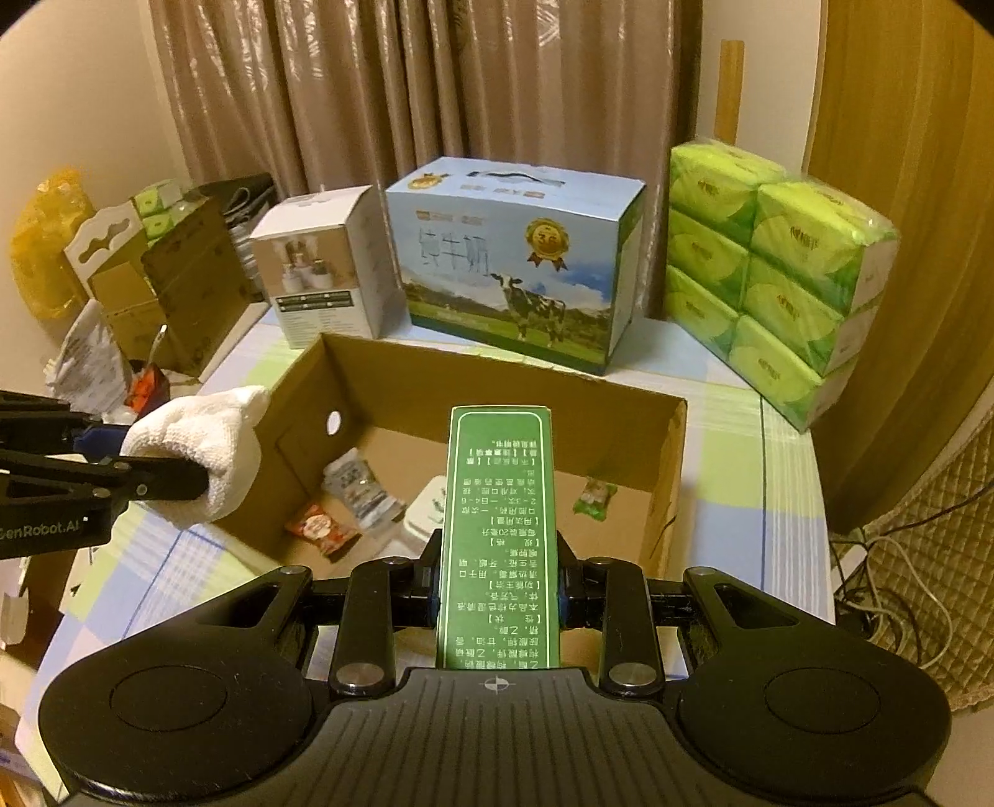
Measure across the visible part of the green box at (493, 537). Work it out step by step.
Physical span ≈ 2.7 cm
Endpoints: (443, 537), (556, 537)
Span in the image = 556 - 443 = 113 px
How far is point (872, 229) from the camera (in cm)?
27.9
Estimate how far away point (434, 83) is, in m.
1.06
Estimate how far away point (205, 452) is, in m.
0.16
